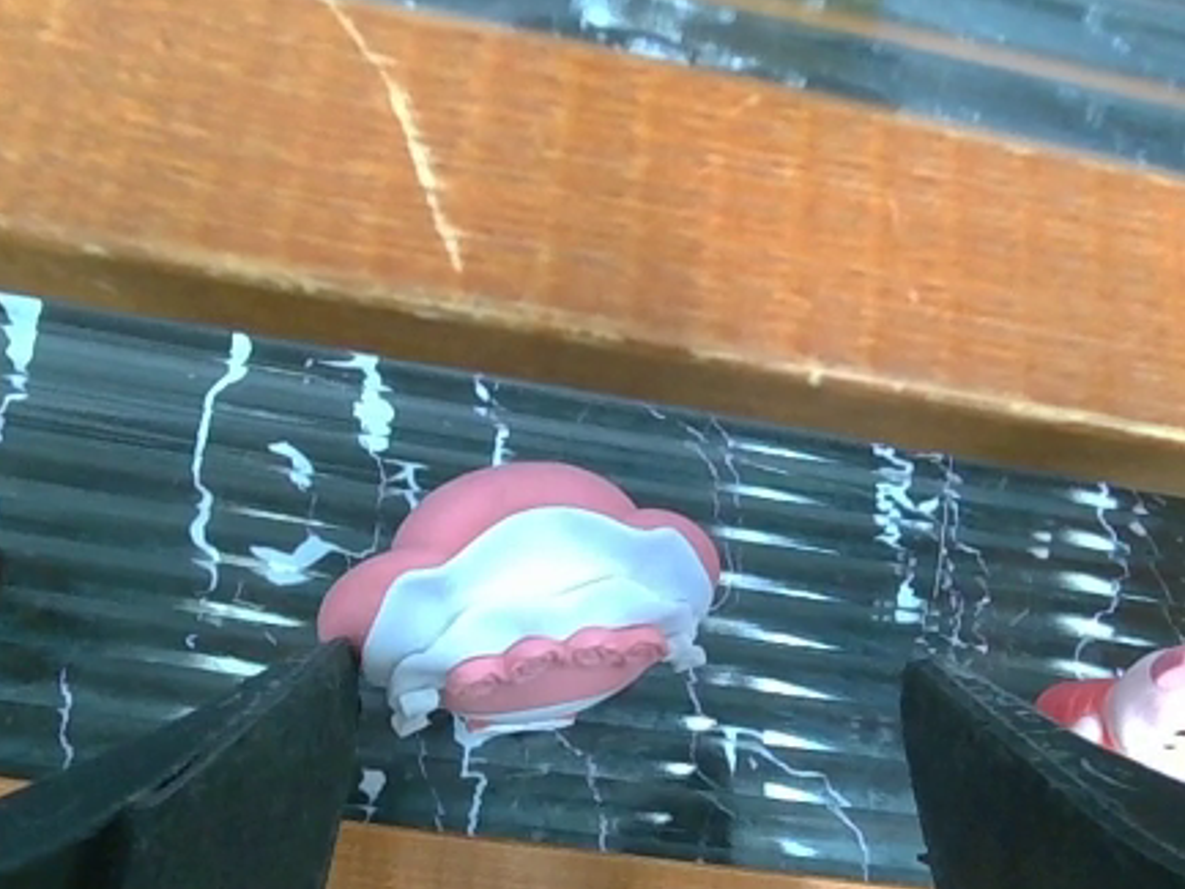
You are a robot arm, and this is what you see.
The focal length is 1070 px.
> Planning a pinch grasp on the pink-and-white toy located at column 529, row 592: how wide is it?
2.0 inches
